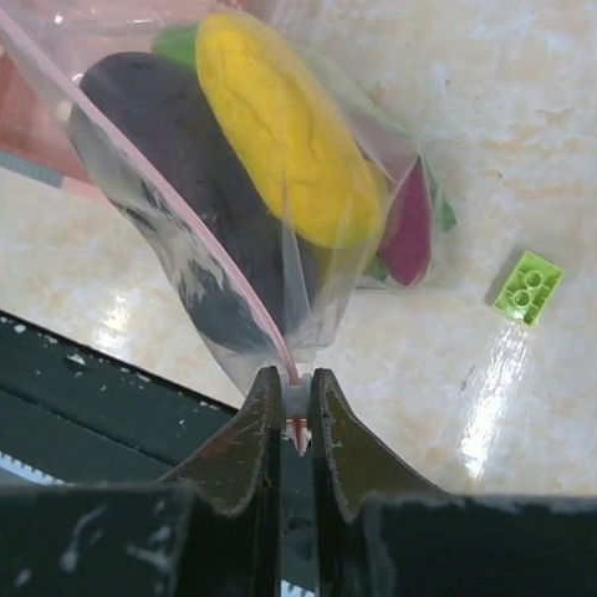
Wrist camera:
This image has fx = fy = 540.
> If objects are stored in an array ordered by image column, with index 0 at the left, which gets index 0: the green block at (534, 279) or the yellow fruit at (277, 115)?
The yellow fruit
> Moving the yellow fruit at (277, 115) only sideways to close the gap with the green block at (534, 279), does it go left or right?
Right
